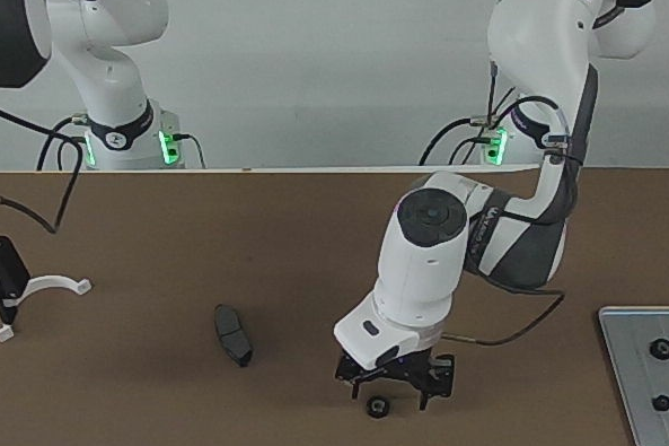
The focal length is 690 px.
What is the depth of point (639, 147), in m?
2.09
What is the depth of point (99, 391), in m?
0.98
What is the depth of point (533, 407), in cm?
97.5
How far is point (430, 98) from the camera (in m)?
1.92
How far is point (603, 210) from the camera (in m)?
1.19
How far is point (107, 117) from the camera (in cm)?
124.9
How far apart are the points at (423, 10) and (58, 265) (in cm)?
109.9
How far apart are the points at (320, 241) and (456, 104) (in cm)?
97.4
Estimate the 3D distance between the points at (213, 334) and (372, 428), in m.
0.28
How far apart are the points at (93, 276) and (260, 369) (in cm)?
32.2
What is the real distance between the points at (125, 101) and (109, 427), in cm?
61.0
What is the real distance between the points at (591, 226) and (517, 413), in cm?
39.1
